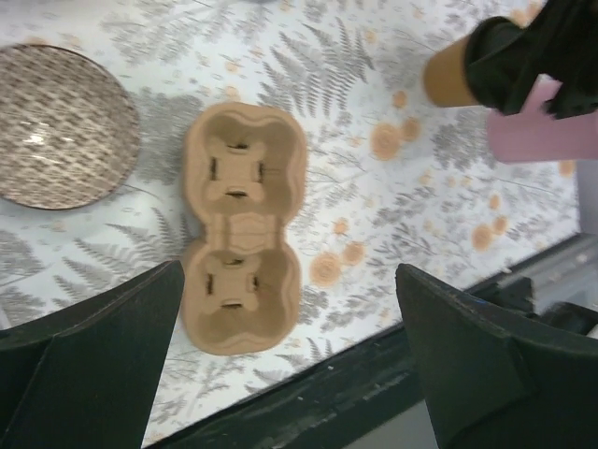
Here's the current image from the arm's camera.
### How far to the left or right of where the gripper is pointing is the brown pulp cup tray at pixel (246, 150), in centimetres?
left: 4.2 centimetres

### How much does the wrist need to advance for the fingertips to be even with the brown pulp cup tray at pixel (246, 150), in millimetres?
193 millimetres

